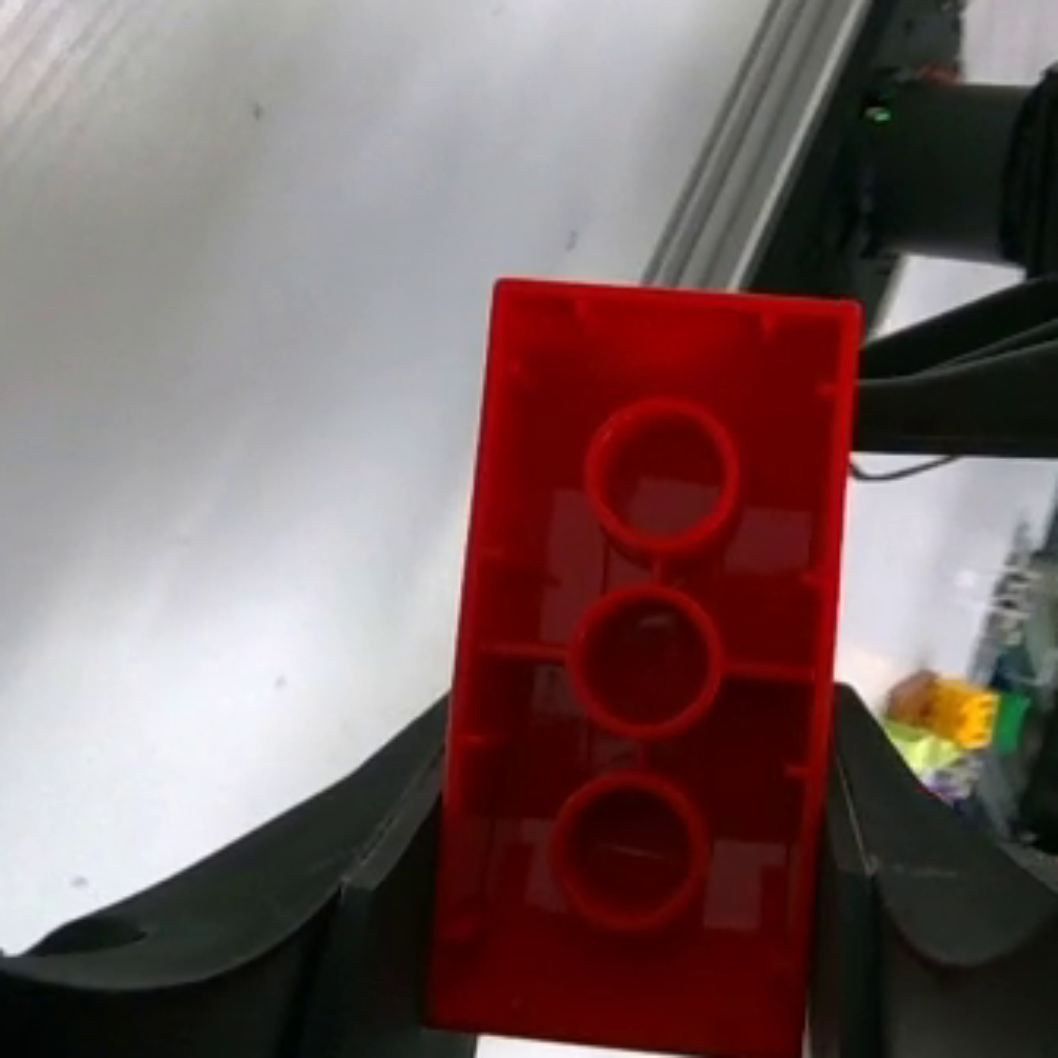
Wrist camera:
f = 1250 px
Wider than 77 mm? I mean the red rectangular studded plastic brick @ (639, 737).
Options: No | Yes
No
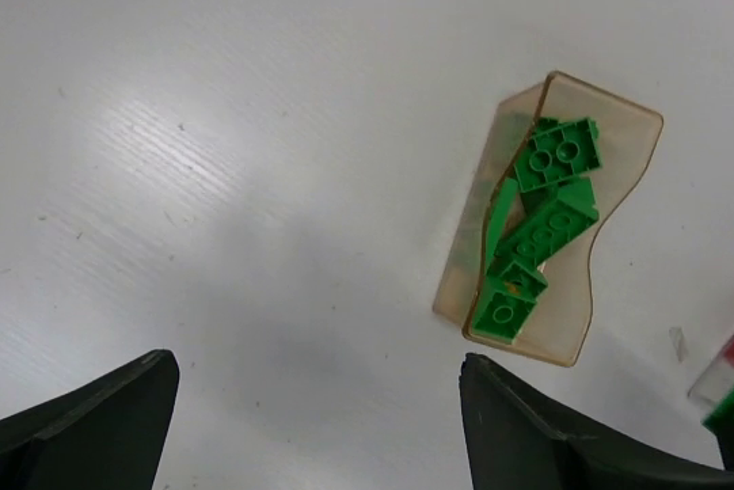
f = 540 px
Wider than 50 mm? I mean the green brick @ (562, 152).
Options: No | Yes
No
